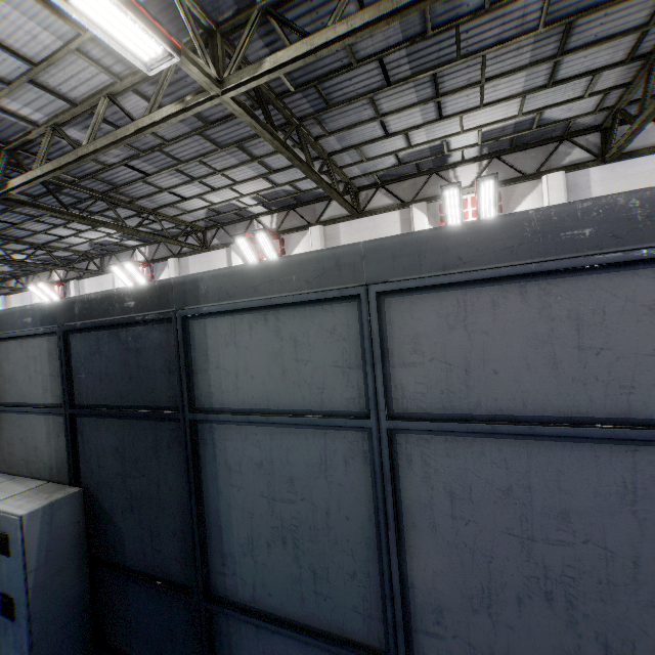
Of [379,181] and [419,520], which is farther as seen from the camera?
[379,181]

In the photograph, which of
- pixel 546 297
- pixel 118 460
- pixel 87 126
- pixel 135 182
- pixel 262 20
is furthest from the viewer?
pixel 135 182

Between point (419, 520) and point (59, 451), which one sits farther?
point (59, 451)

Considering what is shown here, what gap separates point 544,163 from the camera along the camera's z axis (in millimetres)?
10125

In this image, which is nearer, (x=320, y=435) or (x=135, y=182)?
(x=320, y=435)

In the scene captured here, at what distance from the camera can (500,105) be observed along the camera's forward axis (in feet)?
27.3

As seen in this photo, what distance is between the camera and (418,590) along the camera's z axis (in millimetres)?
2467

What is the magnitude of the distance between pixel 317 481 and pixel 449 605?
4.16 feet

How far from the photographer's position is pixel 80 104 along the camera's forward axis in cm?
702

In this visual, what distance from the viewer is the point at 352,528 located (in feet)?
8.74

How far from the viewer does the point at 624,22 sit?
6156mm

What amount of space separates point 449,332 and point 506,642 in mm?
2151

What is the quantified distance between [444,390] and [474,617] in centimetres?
161

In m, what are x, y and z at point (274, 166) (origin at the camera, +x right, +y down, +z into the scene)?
(-1.67, -5.12, 10.41)

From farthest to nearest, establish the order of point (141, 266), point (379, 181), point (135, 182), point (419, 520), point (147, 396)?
point (141, 266) → point (379, 181) → point (135, 182) → point (147, 396) → point (419, 520)

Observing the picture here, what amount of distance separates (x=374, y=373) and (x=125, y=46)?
5.17m

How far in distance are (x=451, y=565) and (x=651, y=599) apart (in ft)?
3.63

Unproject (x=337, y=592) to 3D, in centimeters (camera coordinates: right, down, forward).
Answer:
(8, 221, 273)

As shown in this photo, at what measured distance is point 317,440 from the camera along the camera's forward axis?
277 cm

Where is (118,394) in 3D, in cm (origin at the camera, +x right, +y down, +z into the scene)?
(-241, 77, 377)

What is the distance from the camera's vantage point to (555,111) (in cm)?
873

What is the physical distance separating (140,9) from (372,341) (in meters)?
4.79

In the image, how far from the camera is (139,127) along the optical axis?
632 cm
